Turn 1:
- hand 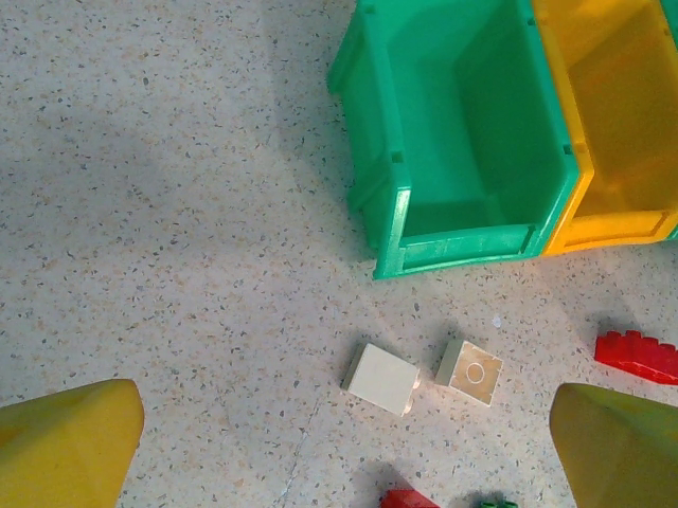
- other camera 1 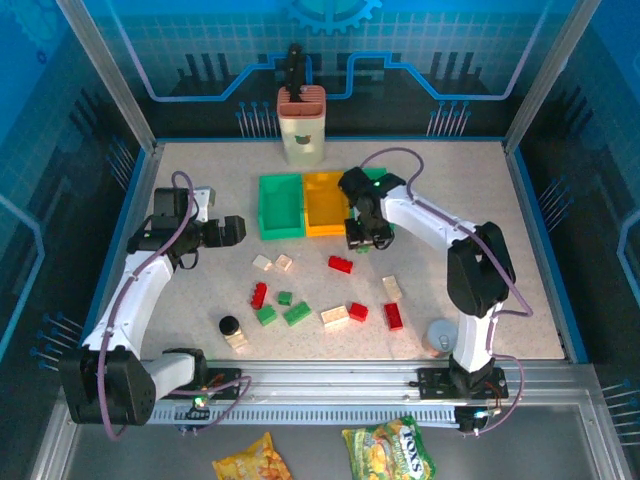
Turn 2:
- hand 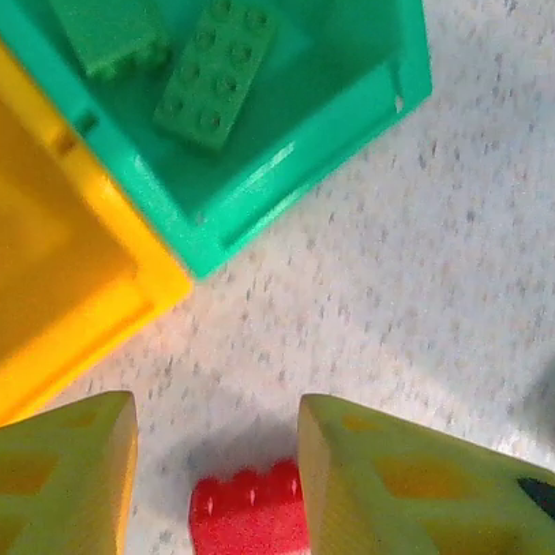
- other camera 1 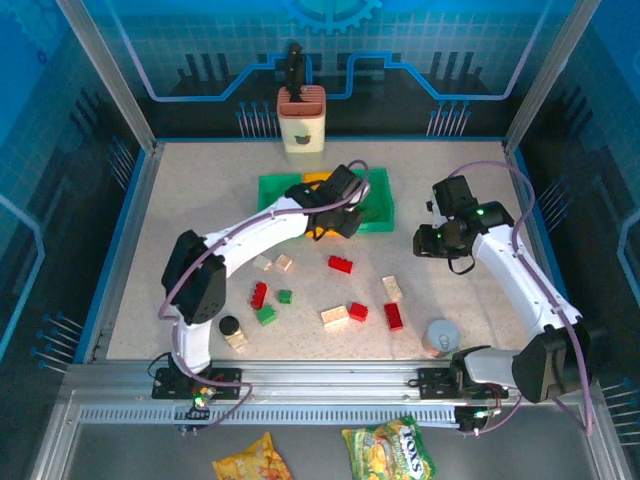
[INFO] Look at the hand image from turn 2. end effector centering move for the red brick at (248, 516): right 12 mm / down 107 mm
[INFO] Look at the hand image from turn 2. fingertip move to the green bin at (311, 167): right 35 mm / up 1 mm / forward 123 mm
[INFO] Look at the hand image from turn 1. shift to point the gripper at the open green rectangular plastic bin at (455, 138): right 84 mm / up 7 mm
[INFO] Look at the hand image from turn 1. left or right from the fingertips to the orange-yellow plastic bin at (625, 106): right
